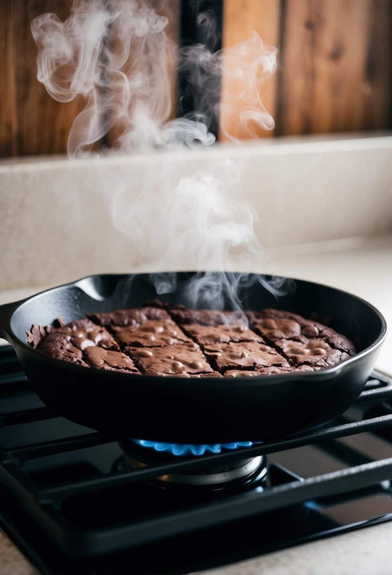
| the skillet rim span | 24.8 centimeters |
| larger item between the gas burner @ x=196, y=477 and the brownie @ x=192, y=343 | the brownie |
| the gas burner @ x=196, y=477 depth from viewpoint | 86.8 centimeters |
